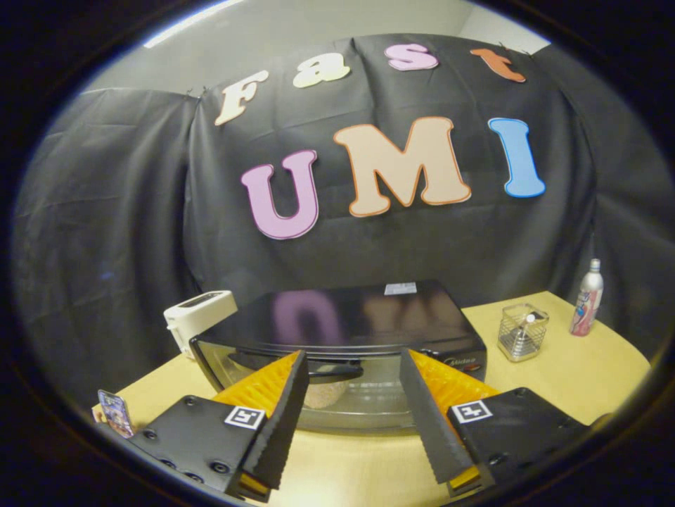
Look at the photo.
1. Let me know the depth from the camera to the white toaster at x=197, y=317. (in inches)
The camera is 19.5 inches from the white toaster at x=197, y=317.
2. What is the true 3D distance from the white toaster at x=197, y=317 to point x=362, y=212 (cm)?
Straight line: 55.5 centimetres.
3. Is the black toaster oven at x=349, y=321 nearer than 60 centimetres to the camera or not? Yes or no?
yes
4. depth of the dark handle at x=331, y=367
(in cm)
Roughly 17.6 centimetres.
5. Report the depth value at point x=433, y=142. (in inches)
Approximately 21.3 inches.
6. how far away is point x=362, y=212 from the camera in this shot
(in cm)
Around 63.4 centimetres.
